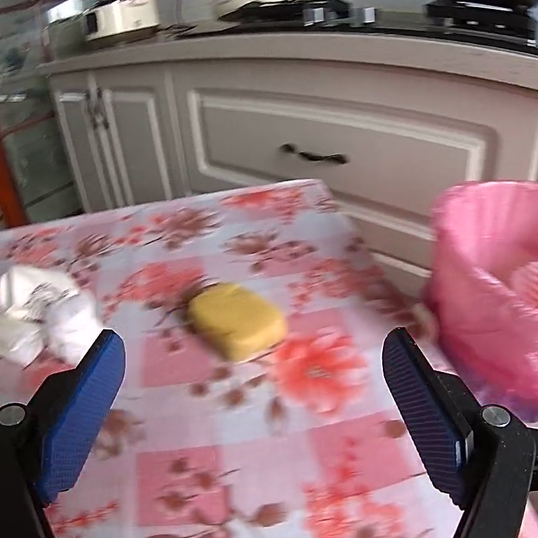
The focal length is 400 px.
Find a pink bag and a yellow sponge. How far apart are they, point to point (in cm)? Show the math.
Pink bag: pixel (528, 359), depth ~ 21.3 cm
Yellow sponge: pixel (238, 321), depth ~ 28.8 cm
Gap in the image plane ~ 19.9 cm
Depth gap = 28.8 - 21.3 = 7.5 cm
Total distance = sqrt(gap in the image plane**2 + depth gap**2) = sqrt(19.9**2 + 7.5**2) = 21.3 cm
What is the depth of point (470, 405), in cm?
7.6
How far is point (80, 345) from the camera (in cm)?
28.5
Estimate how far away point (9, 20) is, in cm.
119.2
